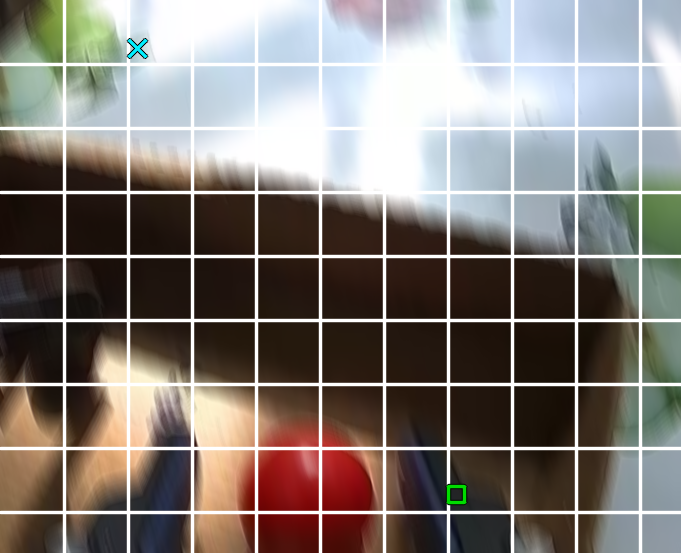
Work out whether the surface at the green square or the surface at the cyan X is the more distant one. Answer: surface at the cyan X
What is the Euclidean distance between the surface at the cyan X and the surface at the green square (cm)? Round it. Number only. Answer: 23
